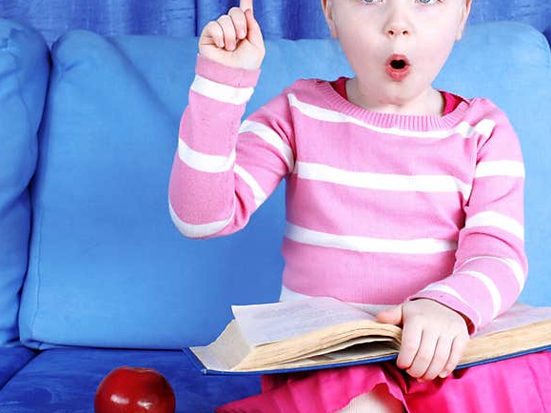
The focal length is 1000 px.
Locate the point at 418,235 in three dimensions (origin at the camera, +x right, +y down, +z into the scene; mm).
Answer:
(156, 32, 1096)

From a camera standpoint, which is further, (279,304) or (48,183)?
(48,183)

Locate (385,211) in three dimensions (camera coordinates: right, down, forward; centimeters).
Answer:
(12, 1, 110)

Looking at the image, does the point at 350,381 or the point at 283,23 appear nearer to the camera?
the point at 350,381

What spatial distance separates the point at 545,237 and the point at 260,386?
1.56 feet

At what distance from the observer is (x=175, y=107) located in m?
1.43

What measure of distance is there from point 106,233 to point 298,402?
0.54 meters

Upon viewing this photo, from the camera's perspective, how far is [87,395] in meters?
1.14

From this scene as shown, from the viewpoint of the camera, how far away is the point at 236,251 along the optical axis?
139cm

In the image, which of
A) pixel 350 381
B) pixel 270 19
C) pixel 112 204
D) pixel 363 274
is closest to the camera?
pixel 350 381

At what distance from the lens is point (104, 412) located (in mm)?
1008

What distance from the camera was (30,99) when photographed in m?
1.46

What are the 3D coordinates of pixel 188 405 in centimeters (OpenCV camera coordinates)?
(-10, 22, 112)

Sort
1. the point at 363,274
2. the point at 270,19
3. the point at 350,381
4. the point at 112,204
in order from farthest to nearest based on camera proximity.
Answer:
the point at 270,19 → the point at 112,204 → the point at 363,274 → the point at 350,381

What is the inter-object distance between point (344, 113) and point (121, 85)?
426 mm

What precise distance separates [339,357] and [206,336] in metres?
0.52

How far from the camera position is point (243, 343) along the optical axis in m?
0.88

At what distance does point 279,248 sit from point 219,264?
0.09m

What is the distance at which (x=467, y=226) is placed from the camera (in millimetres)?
1086

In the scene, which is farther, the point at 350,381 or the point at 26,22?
the point at 26,22

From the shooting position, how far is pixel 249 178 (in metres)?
1.09

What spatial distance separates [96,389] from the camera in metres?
1.15

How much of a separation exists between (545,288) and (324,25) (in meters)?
0.65
